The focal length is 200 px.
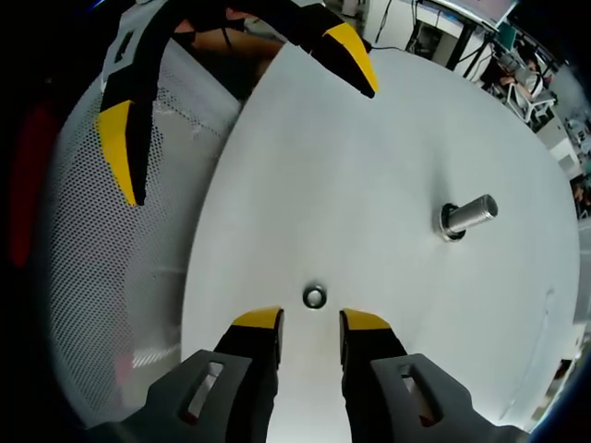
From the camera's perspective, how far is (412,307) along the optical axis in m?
0.138

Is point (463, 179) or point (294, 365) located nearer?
point (294, 365)

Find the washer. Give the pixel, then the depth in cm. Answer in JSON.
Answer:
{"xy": [315, 297], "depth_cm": 14.5}

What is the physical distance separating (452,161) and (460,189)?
35 millimetres

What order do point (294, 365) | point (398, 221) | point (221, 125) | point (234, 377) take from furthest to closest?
1. point (221, 125)
2. point (398, 221)
3. point (294, 365)
4. point (234, 377)

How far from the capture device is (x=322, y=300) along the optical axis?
0.144 meters

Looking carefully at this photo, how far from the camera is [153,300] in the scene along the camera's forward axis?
16.5 cm

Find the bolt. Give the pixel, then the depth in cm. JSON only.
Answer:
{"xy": [467, 216], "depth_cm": 11.1}

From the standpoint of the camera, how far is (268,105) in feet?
0.647

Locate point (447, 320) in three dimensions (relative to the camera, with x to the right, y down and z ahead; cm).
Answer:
(13.6, 9.0, 13.1)

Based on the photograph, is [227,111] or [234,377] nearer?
[234,377]

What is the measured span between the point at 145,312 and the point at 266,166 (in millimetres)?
214

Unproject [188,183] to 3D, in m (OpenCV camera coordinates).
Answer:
(-0.121, -0.045, 0.180)

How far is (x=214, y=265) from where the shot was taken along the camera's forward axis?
0.156 metres

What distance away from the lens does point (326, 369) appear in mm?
130

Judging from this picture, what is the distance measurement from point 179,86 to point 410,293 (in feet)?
0.962

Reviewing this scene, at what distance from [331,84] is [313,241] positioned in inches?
7.92

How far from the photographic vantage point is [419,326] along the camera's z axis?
133mm

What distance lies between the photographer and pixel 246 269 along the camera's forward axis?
6.07 inches
